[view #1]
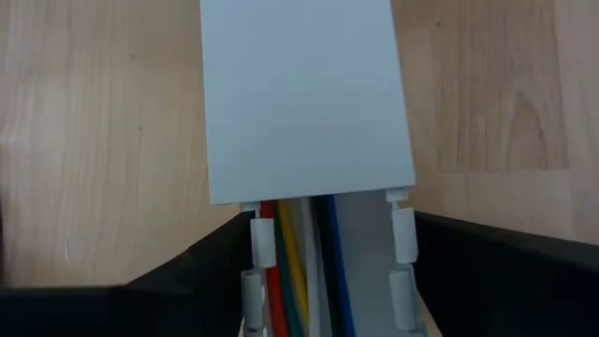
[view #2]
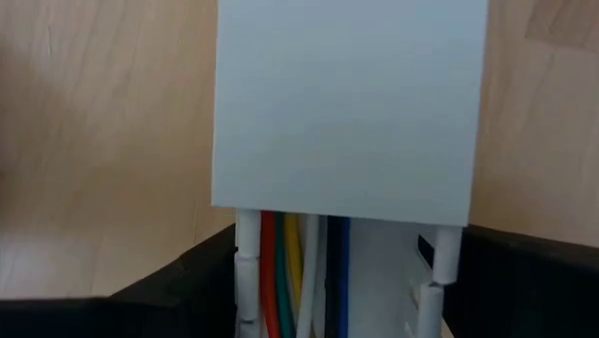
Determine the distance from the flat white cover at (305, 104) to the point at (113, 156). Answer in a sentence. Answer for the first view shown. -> It's about 4.1 in.
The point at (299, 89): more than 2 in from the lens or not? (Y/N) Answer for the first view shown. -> Y.
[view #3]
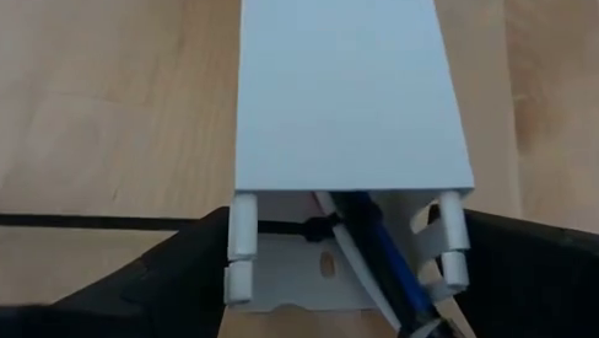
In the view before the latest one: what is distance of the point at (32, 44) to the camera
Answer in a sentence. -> I'd say 4.6 in.
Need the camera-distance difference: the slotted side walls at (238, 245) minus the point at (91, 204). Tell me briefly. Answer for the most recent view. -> Something like -2.0 in.
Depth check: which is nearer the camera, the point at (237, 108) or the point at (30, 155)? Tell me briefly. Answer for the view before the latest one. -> The point at (237, 108), it seems.
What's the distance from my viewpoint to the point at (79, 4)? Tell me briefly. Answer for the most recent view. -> Looks like 6.2 in.
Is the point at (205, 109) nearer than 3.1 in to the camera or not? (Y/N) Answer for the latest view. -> N.
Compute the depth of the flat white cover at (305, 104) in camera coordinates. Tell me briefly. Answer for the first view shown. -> Roughly 3.2 in.
